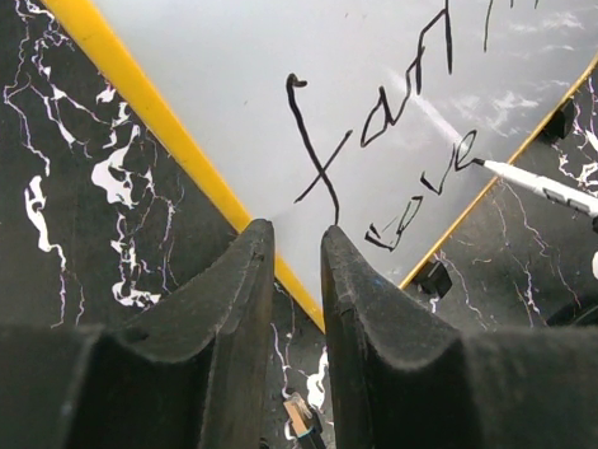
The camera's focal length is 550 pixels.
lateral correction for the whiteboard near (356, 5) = 16 mm right
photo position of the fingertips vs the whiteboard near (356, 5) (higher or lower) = lower
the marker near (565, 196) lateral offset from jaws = 138 mm right
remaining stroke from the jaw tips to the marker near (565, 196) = 87 mm
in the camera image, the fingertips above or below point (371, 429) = above
